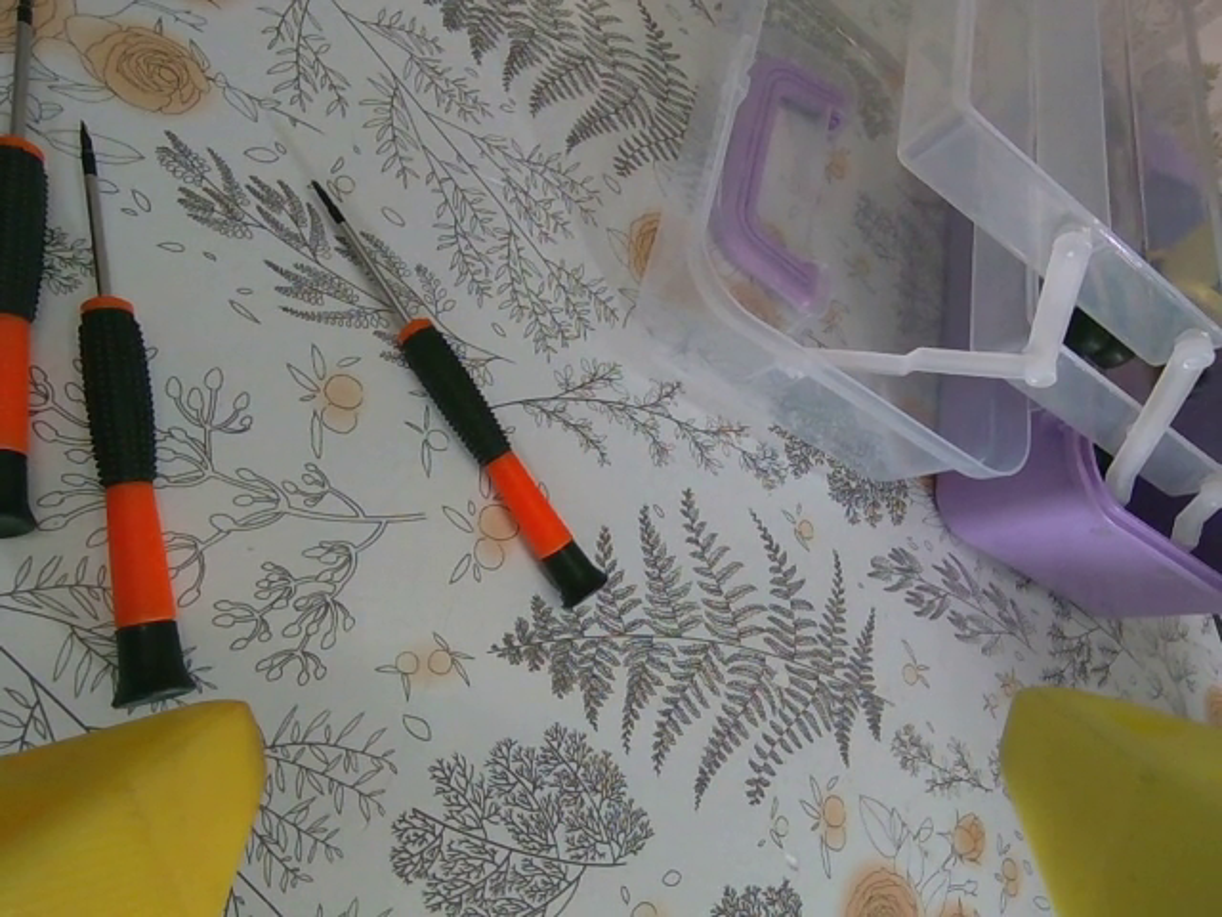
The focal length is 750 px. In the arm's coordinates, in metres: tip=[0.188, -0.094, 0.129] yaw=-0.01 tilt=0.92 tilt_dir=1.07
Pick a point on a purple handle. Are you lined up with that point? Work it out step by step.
Purple handle: pixel (778, 85)
Where the gripper would land if lowered straight down: (382, 723)
Offset right in the picture ≈ 0.157 m
Offset up in the picture ≈ 0.283 m
Picture right, in the arm's axes = (cos(yaw), sin(yaw)) = (cos(-0.01), sin(-0.01)) = (1.000, -0.010)
Picture up, in the arm's axes = (-sin(yaw), cos(yaw)) = (0.010, 1.000)
Move = offset right × picture right + offset up × picture up = 0.157 × (1.000, -0.010) + 0.283 × (0.010, 1.000) = (0.160, 0.281) m
New position = tip + move = (0.188, -0.094) + (0.160, 0.281) = (0.348, 0.187) m
Length of the move = √(0.160² + 0.281²) = 0.323 m
Lined up (within 0.02 m)? 0.323 ≥ 0.02, so no
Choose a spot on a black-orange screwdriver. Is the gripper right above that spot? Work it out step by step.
Black-orange screwdriver: pixel (426, 352)
Where the gripper would land if lowered straight down: (382, 723)
Offset right in the picture ≈ 0.001 m
Offset up in the picture ≈ 0.102 m
Picture right, in the arm's axes = (cos(yaw), sin(yaw)) = (cos(-0.01), sin(-0.01)) = (1.000, -0.010)
Picture up, in the arm's axes = (-sin(yaw), cos(yaw)) = (0.010, 1.000)
Move = offset right × picture right + offset up × picture up = 0.001 × (1.000, -0.010) + 0.102 × (0.010, 1.000) = (0.002, 0.102) m
New position = tip + move = (0.188, -0.094) + (0.002, 0.102) = (0.190, 0.008) m
Length of the move = √(0.002² + 0.102²) = 0.102 m
Lined up (within 0.02 m)? 0.102 ≥ 0.02, so no
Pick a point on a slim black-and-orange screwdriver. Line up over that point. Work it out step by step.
Slim black-and-orange screwdriver: pixel (14, 304)
Where the gripper would land if lowered straight down: (382, 723)
Offset right in the picture ≈ -0.093 m
Offset up in the picture ≈ 0.090 m
Picture right, in the arm's axes = (cos(yaw), sin(yaw)) = (cos(-0.01), sin(-0.01)) = (1.000, -0.010)
Picture up, in the arm's axes = (-sin(yaw), cos(yaw)) = (0.010, 1.000)
Move = offset right × picture right + offset up × picture up = -0.093 × (1.000, -0.010) + 0.090 × (0.010, 1.000) = (-0.092, 0.091) m
New position = tip + move = (0.188, -0.094) + (-0.092, 0.091) = (0.096, -0.003) m
Length of the move = √((-0.092)² + 0.091²) = 0.129 m
Lined up already (within 0.02 m)? 0.129 ≥ 0.02, so no
